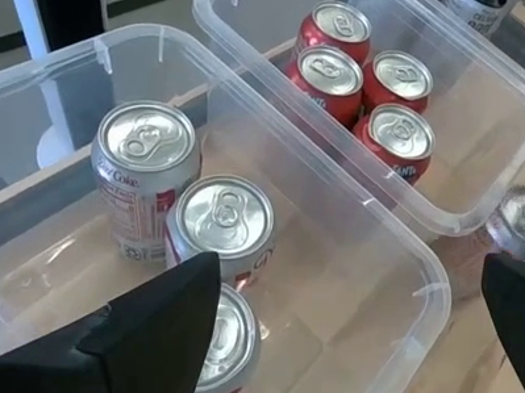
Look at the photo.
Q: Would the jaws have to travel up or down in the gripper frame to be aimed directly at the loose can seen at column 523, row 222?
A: down
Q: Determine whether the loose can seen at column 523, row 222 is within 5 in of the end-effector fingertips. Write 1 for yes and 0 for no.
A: 0
